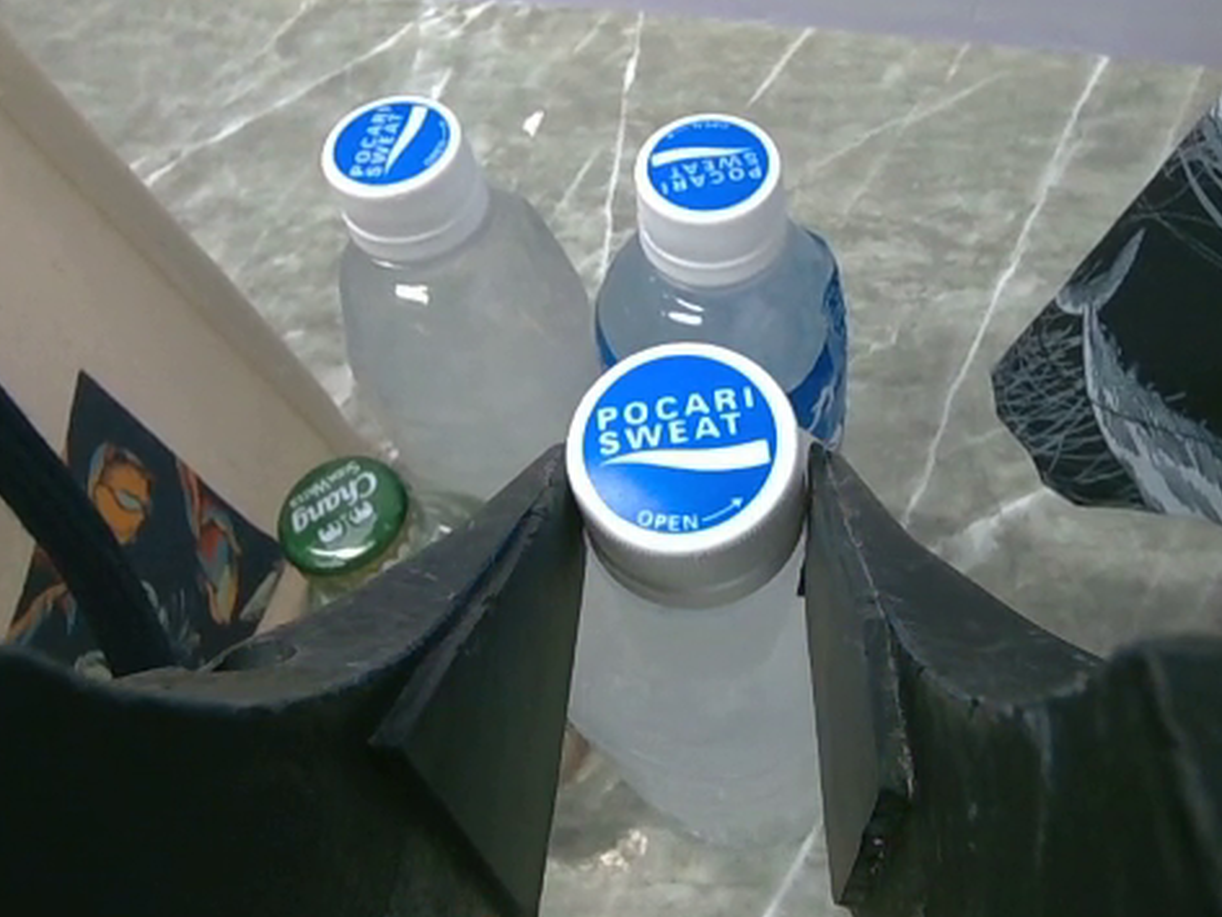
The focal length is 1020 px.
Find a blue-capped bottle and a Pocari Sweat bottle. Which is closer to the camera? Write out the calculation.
Blue-capped bottle: at (718, 265), depth ~ 20.7 cm
Pocari Sweat bottle: at (464, 301), depth ~ 23.3 cm
Comparison: 20.7 < 23.3
Closer: blue-capped bottle
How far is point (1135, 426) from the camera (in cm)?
20.1
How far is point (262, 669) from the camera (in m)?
0.072
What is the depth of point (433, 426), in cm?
25.6
